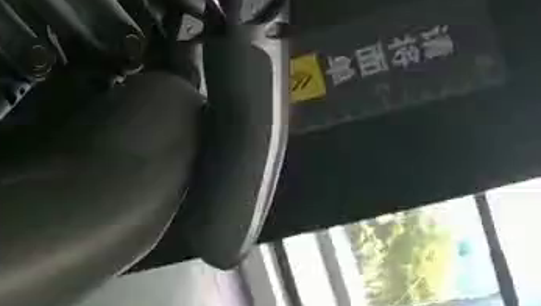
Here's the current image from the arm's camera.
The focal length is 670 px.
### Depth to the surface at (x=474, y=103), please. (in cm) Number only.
31.9

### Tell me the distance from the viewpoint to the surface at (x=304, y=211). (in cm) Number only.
35.0

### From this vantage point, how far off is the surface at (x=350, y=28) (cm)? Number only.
32.5

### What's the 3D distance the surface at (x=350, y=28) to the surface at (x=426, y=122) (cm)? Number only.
5.8

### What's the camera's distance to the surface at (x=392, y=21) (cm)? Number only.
32.0

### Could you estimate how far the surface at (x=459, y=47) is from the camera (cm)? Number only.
31.5

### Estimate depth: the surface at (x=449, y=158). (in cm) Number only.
32.7

